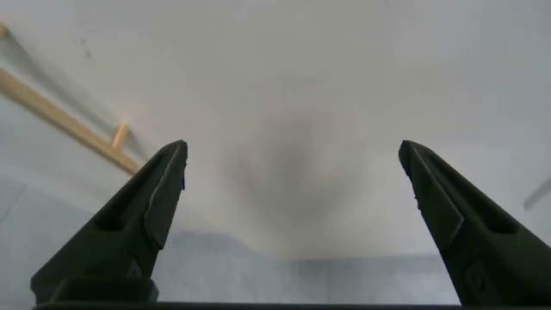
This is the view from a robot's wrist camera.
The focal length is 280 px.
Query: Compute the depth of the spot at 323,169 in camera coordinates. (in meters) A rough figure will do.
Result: 0.35 m
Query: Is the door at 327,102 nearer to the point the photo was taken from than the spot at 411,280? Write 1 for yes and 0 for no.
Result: 1
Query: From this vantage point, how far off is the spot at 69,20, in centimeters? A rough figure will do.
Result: 20 cm
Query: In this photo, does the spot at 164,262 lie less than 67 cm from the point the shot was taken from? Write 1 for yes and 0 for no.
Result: 0
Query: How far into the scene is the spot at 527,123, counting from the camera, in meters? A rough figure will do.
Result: 0.23 m
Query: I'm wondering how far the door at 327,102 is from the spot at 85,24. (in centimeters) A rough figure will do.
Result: 19 cm
